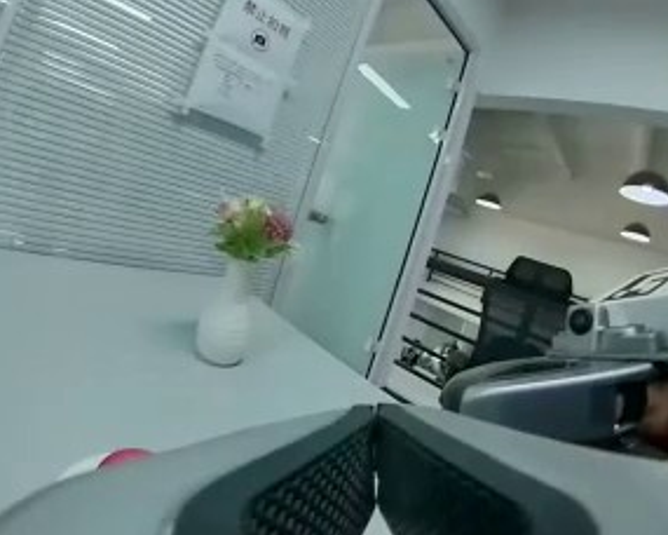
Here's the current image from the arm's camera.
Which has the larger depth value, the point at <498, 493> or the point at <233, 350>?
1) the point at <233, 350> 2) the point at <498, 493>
1)

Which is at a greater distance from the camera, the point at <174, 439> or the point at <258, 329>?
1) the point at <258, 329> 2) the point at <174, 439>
1)

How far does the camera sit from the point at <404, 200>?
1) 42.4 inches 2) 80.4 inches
2)

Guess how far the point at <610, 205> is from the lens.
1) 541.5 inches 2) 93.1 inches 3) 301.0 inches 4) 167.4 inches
4)

